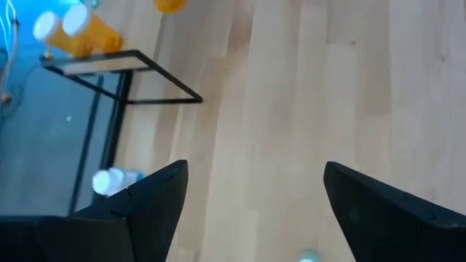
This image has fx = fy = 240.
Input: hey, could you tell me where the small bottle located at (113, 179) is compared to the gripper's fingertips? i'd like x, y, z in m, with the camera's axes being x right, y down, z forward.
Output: [-0.225, 0.063, 0.306]
